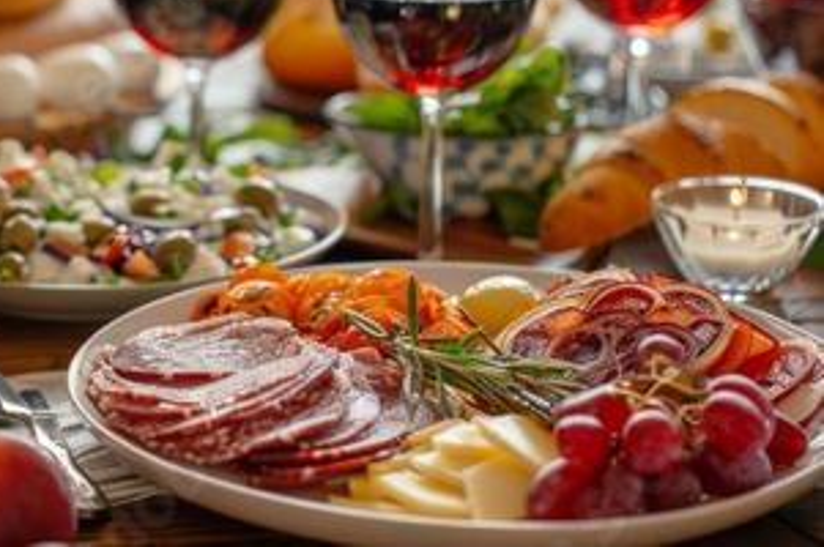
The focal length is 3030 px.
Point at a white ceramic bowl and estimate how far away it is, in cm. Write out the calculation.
Pixel: (458, 159)
Opposite edges: (327, 121), (559, 170)
Apparent size = sqrt((559 - 327)^2 + (170 - 121)^2) = 237 px
Real size: about 12.7 cm
Distance = focal length * real size / apparent size = 3030 * 12.7 / 237 = 162.4 cm
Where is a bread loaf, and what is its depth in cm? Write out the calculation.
Pixel: (683, 154)
Opposite edges: (540, 217), (822, 97)
Apparent size = sqrt((822 - 540)^2 + (217 - 97)^2) = 306 px
Real size: about 16.3 cm
Distance = focal length * real size / apparent size = 3030 * 16.3 / 306 = 161.4 cm
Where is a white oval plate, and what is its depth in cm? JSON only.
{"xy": [86, 294], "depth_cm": 144.1}
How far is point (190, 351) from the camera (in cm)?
130.1
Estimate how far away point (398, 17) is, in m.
1.501
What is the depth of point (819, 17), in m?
1.707
